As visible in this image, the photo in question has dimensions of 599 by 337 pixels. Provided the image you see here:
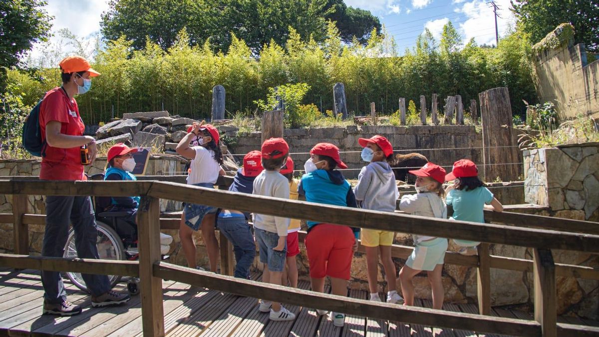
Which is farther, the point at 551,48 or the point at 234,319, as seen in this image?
the point at 551,48

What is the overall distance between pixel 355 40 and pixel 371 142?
16.8 meters

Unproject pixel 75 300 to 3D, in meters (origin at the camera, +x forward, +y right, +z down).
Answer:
(3.13, -1.61, 0.95)

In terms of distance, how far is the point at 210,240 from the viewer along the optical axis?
11.6 ft

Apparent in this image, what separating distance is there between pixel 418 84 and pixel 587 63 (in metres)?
5.79

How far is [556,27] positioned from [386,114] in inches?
293

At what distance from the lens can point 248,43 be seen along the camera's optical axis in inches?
1025

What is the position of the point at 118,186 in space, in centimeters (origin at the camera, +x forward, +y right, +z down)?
(249, -104, 10)

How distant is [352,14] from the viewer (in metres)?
35.8

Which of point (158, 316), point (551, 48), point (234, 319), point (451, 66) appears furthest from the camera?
point (451, 66)

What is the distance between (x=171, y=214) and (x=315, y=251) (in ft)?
6.69

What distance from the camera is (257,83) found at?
55.0 ft

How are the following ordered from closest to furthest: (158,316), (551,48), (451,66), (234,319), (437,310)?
(437,310)
(158,316)
(234,319)
(551,48)
(451,66)

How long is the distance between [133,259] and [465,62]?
16.9 m

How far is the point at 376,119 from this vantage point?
48.2ft

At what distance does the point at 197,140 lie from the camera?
3.63m

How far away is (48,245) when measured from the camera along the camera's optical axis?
2.76m

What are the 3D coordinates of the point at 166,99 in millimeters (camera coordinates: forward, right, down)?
(16219, -4947, -2580)

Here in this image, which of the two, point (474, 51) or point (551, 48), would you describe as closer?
point (551, 48)

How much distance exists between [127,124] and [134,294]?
942 centimetres

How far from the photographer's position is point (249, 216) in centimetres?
422

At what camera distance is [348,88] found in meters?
17.2

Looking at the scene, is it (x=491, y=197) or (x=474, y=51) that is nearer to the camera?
(x=491, y=197)
